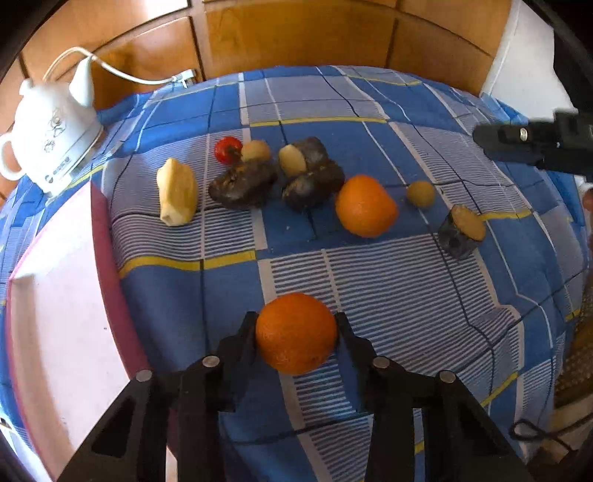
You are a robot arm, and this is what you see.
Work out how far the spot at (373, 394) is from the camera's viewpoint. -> 6.3 centimetres
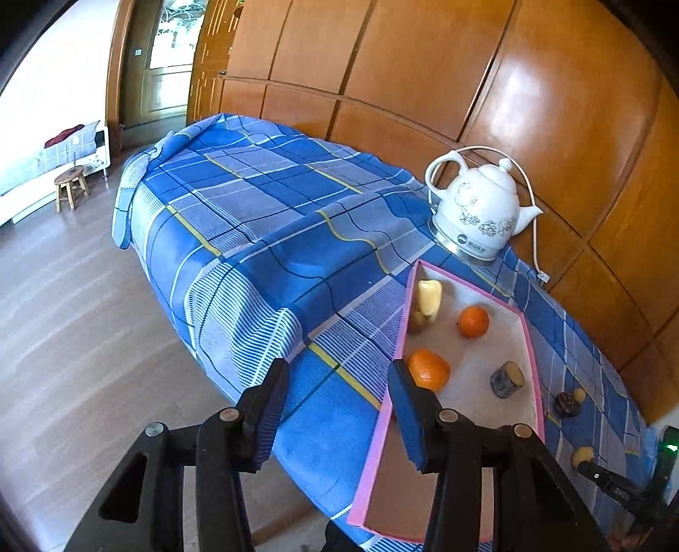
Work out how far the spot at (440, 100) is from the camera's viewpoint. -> 46.2 centimetres
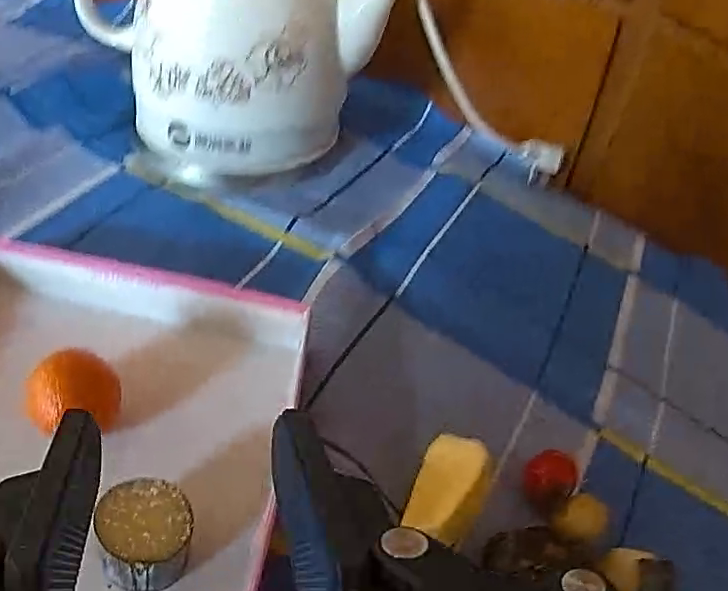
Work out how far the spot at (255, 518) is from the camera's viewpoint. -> 23.1 centimetres
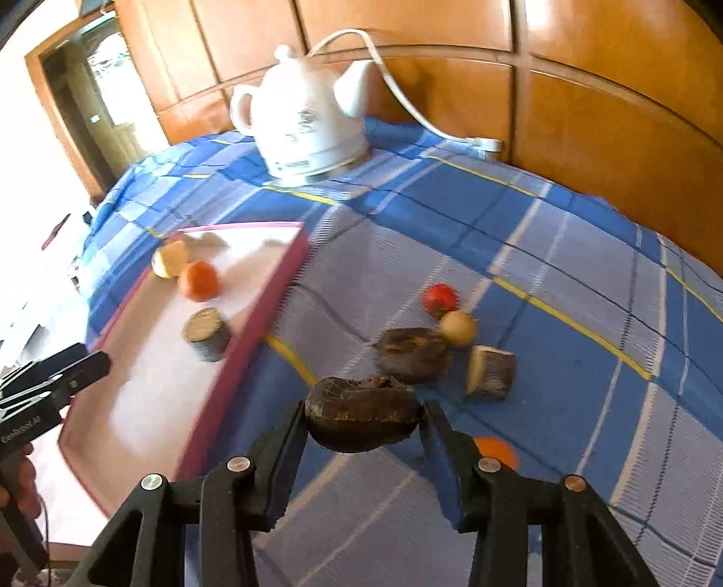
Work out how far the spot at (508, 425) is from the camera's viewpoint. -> 16.0 centimetres
